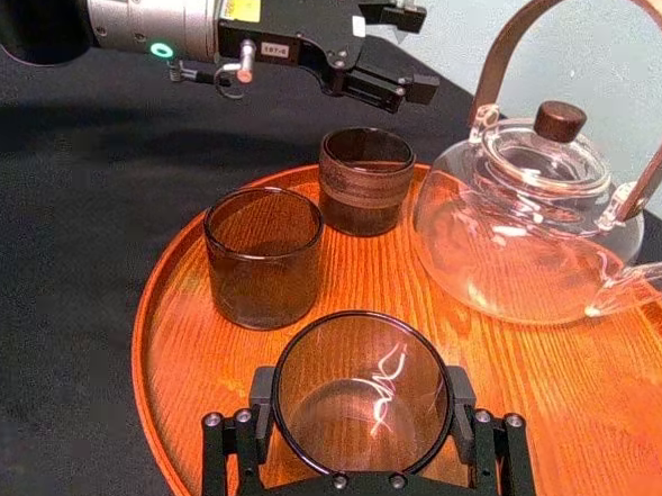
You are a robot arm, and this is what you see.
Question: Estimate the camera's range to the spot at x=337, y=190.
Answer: 12.6in

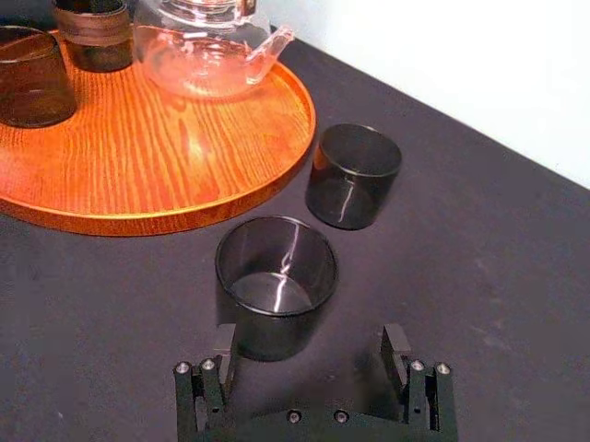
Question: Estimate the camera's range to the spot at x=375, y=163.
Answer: 12.0in

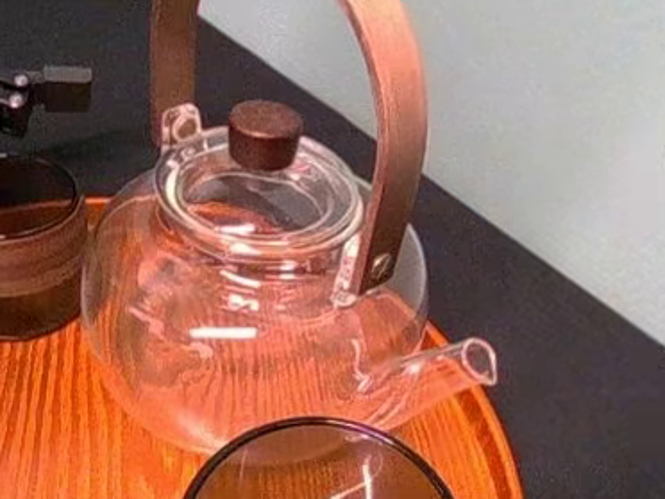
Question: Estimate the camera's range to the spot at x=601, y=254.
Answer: 15.9in

